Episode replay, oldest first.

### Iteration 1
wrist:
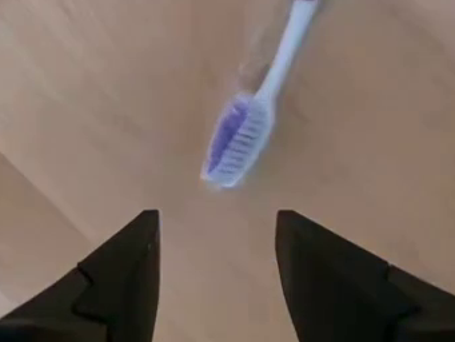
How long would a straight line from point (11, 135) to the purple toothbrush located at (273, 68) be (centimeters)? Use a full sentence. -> The straight-line distance between point (11, 135) and the purple toothbrush located at (273, 68) is 9.7 centimeters.
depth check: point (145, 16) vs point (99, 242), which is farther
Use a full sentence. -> Measured from the camera, the farther of point (145, 16) and point (99, 242) is point (99, 242).
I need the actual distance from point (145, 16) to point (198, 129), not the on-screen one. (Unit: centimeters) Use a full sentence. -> A string stretched from point (145, 16) to point (198, 129) would measure 4.2 centimeters.

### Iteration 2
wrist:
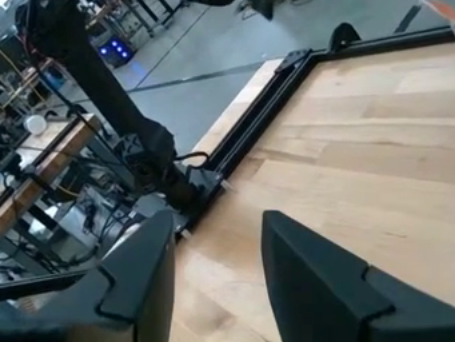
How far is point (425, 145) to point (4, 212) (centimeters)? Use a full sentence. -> The actual distance between point (425, 145) and point (4, 212) is close to 165.0 centimeters.
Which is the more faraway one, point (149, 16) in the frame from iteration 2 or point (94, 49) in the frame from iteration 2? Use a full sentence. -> Ranking point (149, 16) in the frame from iteration 2 and point (94, 49) in the frame from iteration 2 by depth, the farther comes out as point (149, 16) in the frame from iteration 2.
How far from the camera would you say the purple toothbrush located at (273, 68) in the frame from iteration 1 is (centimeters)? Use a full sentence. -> The camera sees the purple toothbrush located at (273, 68) in the frame from iteration 1 at a depth of 14.6 centimeters.
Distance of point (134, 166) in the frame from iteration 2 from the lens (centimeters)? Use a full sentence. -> The depth of point (134, 166) in the frame from iteration 2 is 67.7 centimeters.
